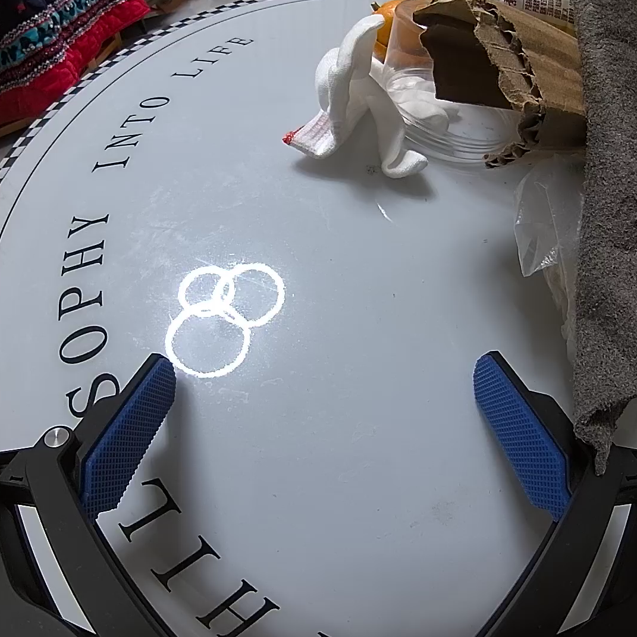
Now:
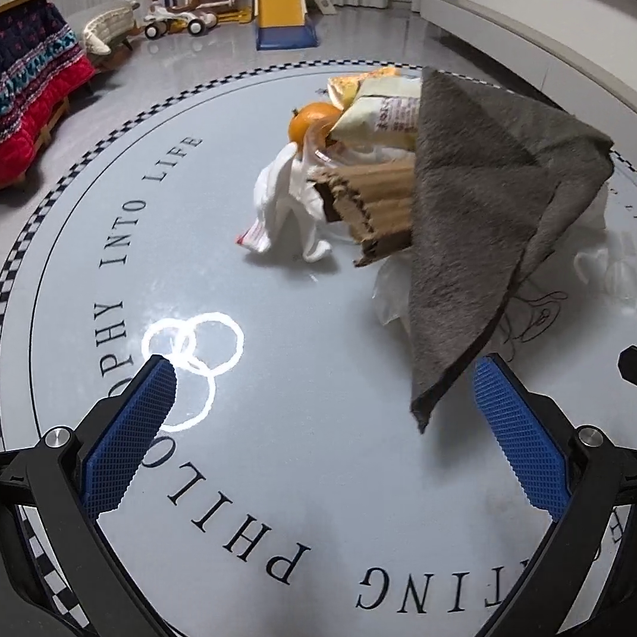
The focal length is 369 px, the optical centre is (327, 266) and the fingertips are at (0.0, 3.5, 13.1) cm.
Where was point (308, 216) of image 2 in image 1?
[393, 114]
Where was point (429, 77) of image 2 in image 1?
out of view
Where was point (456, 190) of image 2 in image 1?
out of view
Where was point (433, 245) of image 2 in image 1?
[632, 142]
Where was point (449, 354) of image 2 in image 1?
out of view
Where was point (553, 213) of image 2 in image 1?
out of view
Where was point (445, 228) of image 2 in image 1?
out of view
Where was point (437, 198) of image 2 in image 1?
[625, 75]
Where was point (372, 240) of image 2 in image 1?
[538, 109]
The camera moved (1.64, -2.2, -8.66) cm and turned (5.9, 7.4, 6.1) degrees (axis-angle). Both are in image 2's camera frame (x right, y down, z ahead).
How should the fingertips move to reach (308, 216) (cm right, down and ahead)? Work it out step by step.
In image 1: (393, 114)
Lens distortion: too large to triangulate
Depth by eye ≈ 25.8 cm
Right of the camera = (x − centre x) × depth ÷ focal length = (308 − 327) × 25.8 ÷ 369 = -1.3 cm
Down from the camera = (y − centre y) × depth ÷ focal length = (216 − 266) × 25.8 ÷ 369 = -3.5 cm
From the fingertips = (right, down, depth) − fingertips = (-1.3, -3.5, 25.8) − (0.0, 3.5, 13.1) = (-1.3, -7.0, 12.7) cm
If I closed now, would that point be between the fingertips? no
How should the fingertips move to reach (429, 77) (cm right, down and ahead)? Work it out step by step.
In image 1: out of view, so can't triangulate
Depth by eye ≈ 18.7 cm
Right of the camera ≈ 5.9 cm
Down from the camera ≈ -10.9 cm
From the fingertips = (right, down, depth) − fingertips = (5.9, -10.9, 18.7) − (0.0, 3.5, 13.1) = (5.9, -14.4, 5.6) cm
If I closed now, would that point be between the fingertips? no
